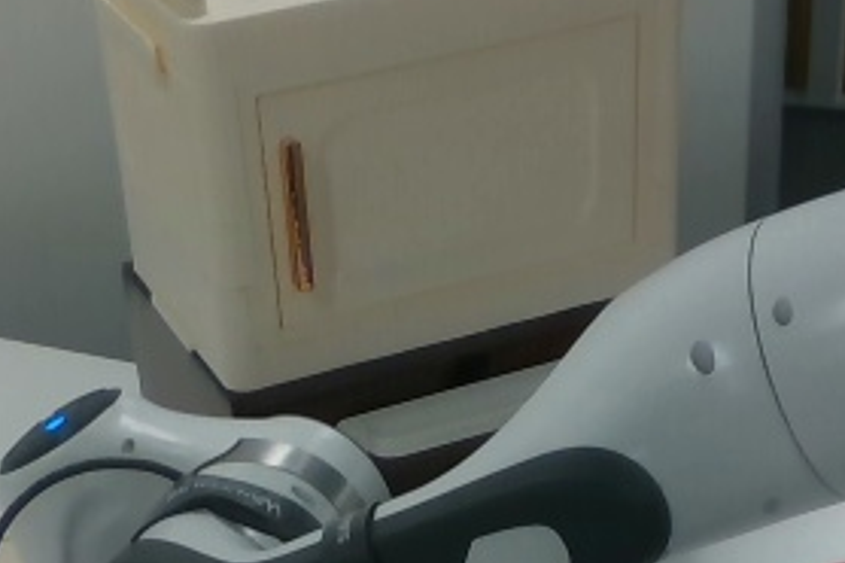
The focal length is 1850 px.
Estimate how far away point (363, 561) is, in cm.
69.5
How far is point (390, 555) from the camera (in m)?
0.691
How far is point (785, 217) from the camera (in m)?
0.669
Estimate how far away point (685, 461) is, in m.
0.666
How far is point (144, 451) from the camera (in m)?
0.823
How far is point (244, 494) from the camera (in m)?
0.778
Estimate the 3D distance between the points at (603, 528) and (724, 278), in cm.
10.0
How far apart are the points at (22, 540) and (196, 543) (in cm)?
13.2
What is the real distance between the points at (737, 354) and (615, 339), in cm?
4.9
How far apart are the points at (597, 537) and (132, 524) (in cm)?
24.9
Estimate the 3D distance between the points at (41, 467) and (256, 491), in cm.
10.7
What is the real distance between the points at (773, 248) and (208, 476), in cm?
26.4
